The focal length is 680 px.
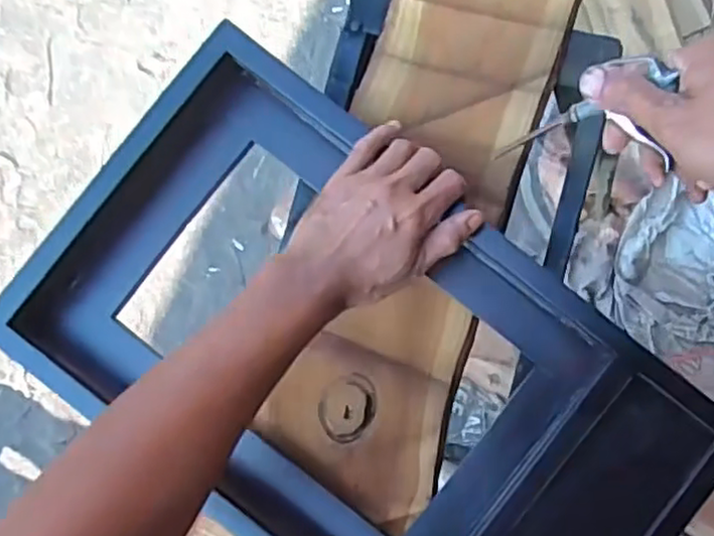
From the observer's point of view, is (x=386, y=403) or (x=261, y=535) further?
(x=386, y=403)

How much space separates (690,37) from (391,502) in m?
1.17

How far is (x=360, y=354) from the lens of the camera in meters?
0.58

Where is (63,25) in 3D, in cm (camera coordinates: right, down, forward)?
(-56.8, -47.4, 154.0)

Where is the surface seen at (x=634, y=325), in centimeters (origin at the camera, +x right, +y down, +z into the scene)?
(53.4, 11.0, 124.2)

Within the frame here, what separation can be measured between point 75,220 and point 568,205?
0.39m

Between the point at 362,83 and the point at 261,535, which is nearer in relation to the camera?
the point at 261,535

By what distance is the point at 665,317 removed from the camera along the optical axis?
123.5 cm

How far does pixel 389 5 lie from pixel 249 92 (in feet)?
0.48

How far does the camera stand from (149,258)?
60.0cm

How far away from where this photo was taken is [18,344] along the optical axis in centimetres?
58.2

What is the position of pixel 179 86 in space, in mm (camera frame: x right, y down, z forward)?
(-132, -137, 575)

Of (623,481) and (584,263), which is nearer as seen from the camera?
(623,481)

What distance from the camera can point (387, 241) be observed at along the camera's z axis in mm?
482

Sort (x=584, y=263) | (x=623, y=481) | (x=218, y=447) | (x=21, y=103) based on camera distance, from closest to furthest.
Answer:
(x=218, y=447)
(x=623, y=481)
(x=584, y=263)
(x=21, y=103)

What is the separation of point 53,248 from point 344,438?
26.8 cm

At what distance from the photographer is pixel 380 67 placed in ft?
1.99

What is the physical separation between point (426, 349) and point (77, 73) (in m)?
1.22

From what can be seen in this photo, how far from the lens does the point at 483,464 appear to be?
0.54m

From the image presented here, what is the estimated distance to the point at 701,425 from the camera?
1.543 ft

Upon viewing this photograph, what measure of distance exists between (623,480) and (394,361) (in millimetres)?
209

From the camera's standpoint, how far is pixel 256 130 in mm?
597

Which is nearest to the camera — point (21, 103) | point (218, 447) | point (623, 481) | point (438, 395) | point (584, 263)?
point (218, 447)
